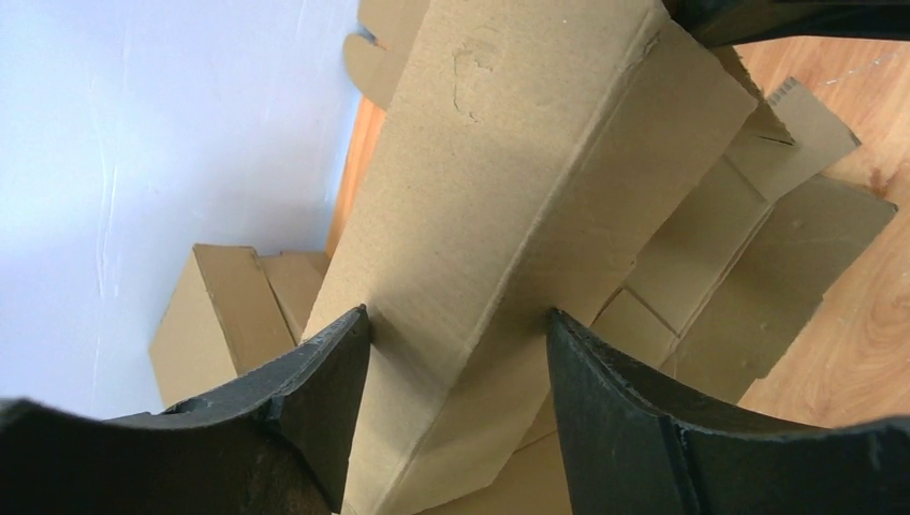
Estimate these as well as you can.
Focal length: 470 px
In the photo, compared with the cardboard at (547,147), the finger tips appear lower.
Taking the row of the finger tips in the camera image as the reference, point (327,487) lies below it.
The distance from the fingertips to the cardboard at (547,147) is 6.3 cm.
